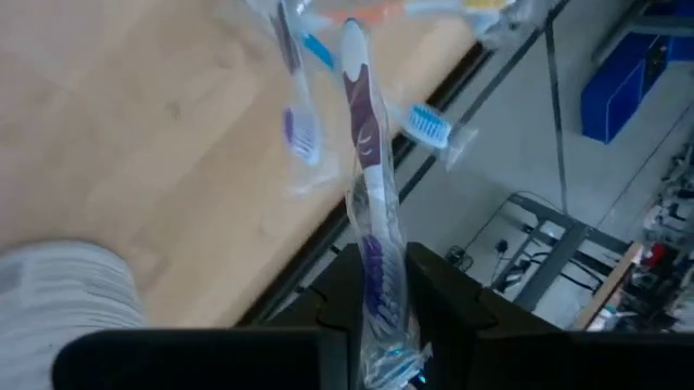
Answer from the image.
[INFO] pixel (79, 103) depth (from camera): 0.232 m
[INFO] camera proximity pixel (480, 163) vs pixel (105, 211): Pixel (105, 211)
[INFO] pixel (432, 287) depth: 0.075 m
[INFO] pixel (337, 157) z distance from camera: 0.382 m
